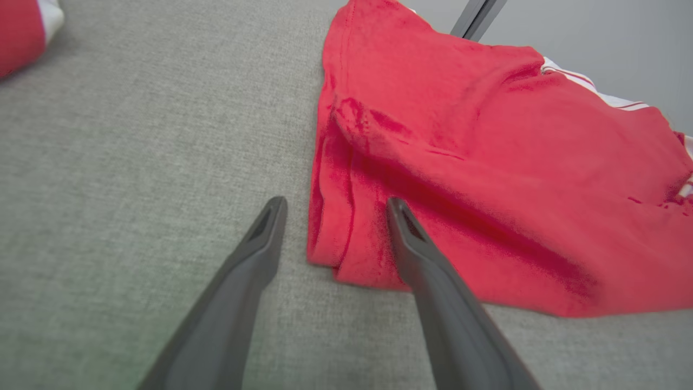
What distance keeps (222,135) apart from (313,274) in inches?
2.92

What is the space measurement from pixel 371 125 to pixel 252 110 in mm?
66

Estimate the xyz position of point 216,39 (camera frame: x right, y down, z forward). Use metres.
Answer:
(-0.080, -0.091, 0.162)

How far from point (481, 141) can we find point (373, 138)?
99mm

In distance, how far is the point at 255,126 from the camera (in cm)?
12.7

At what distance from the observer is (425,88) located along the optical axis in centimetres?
18.5

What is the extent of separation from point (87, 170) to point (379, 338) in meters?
0.12

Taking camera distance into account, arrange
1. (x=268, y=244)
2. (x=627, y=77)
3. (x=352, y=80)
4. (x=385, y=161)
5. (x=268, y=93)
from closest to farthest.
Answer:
(x=268, y=244) → (x=385, y=161) → (x=268, y=93) → (x=352, y=80) → (x=627, y=77)

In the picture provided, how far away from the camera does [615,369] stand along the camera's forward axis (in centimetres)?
10.6

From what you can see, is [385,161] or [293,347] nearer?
[293,347]

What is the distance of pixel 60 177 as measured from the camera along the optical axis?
0.09 meters

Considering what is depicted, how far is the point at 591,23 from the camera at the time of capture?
19.16 inches

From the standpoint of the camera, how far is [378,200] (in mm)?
114

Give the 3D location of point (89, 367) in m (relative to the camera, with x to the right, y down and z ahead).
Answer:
(-0.071, 0.050, 0.069)

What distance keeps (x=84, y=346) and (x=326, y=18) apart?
0.828 feet

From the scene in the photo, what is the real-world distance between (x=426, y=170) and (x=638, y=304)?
0.12 m

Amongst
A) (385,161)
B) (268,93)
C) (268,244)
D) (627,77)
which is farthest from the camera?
(627,77)

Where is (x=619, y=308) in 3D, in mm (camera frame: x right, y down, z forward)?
(125, 56, 114)

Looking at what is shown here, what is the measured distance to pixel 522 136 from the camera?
0.18 m

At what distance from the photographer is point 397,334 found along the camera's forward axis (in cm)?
9.3

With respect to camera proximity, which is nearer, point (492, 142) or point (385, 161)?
point (385, 161)

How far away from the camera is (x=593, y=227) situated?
5.01 inches

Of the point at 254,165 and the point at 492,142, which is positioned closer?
the point at 254,165
